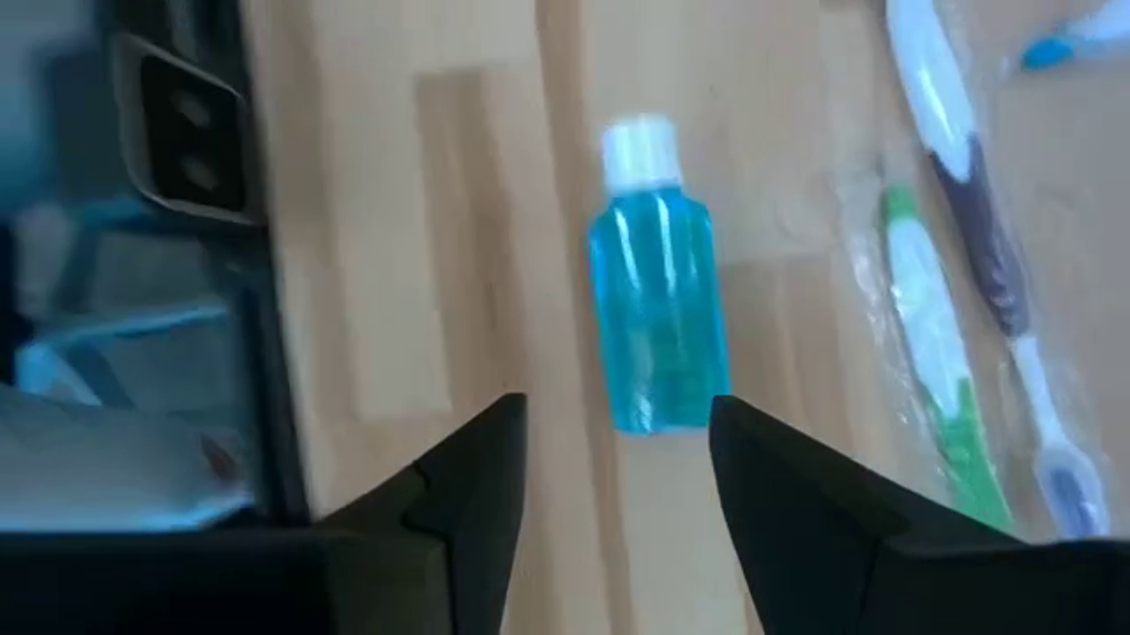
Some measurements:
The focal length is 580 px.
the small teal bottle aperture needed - 3.6 cm.
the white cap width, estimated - 2.1 cm.
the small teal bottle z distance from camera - 16.2 cm.
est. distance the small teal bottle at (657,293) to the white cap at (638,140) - 4.3 cm.
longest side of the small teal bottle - 9.0 cm.
